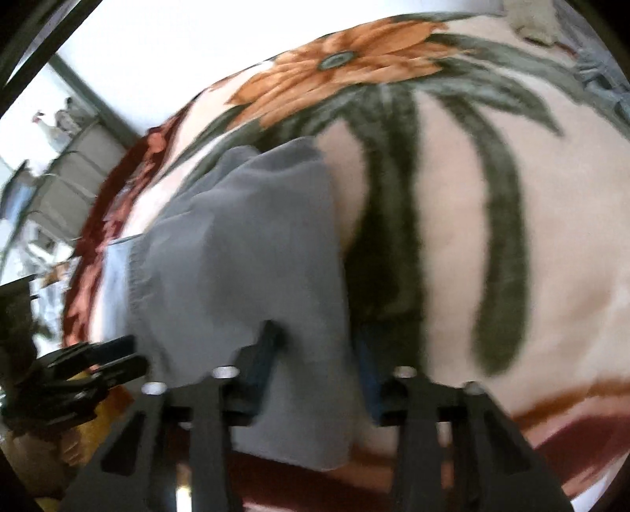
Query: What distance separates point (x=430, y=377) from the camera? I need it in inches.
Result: 4 inches
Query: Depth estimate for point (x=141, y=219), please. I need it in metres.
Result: 0.32 metres
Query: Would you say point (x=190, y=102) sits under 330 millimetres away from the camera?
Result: no
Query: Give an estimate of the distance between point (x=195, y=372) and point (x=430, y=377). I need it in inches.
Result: 5 inches
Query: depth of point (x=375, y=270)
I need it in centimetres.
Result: 12 centimetres
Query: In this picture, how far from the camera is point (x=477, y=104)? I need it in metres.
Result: 0.13 metres
